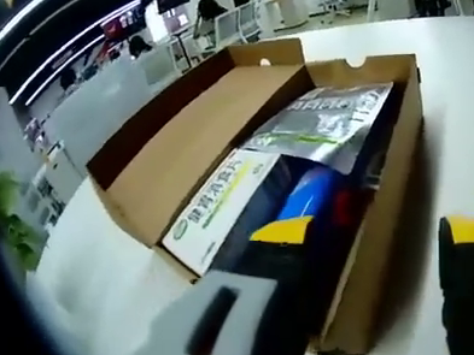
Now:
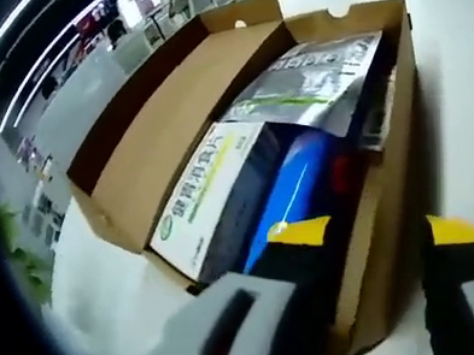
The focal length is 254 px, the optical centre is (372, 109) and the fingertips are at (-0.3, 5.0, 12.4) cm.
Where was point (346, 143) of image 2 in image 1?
[350, 181]
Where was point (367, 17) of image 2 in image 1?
[380, 69]
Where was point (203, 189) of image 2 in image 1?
[219, 202]
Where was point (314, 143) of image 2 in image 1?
[321, 178]
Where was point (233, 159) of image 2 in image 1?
[249, 181]
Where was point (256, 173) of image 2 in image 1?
[267, 196]
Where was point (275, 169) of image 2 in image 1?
[285, 195]
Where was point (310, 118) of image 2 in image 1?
[320, 155]
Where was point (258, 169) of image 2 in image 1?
[270, 193]
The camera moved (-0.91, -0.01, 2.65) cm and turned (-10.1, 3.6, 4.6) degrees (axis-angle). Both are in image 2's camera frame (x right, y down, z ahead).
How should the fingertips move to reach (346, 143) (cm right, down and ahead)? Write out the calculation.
Same point in image 1: (350, 181)
Lens distortion: small
With the camera's turn undone = (350, 181) rotated by (10.1, -3.6, -4.6) degrees = (339, 137)
Shift in x = 339 - 346 = -7 px, too small to triangulate
Estimated depth ~ 20.5 cm
Right of the camera = (x - centre x) * depth / focal length = (346 - 372) * 20.5 / 254 = -2.1 cm
Down from the camera = (y - centre y) * depth / focal length = (143 - 109) * 20.5 / 254 = 2.7 cm
Offset = (right, down, depth) - fingertips = (-2.1, 2.7, 20.5) - (-0.3, 5.0, 12.4) = (-1.8, -2.3, 8.1) cm
If I closed now, would that point be between the fingertips? no
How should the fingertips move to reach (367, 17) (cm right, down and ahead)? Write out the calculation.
Same point in image 1: (380, 69)
Lens distortion: small
With the camera's turn undone = (380, 69) rotated by (10.1, -3.6, -4.6) degrees = (359, 21)
Shift in x = 359 - 367 = -8 px, too small to triangulate
Estimated depth ~ 27.2 cm
Right of the camera ~ -0.6 cm
Down from the camera ~ -10.3 cm
Offset = (right, down, depth) - fingertips = (-0.6, -10.3, 27.2) - (-0.3, 5.0, 12.4) = (-0.3, -15.3, 14.8) cm
If I closed now, would that point be between the fingertips? no
